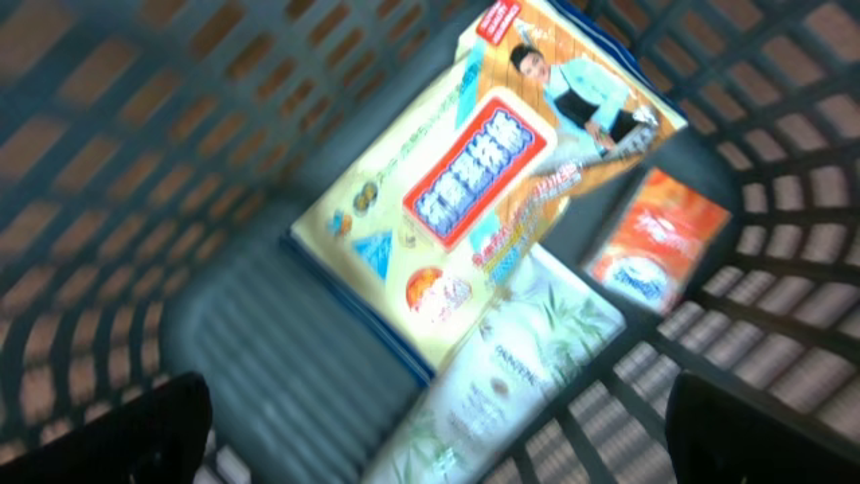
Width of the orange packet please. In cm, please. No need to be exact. 5 centimetres
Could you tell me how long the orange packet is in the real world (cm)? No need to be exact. 7 centimetres
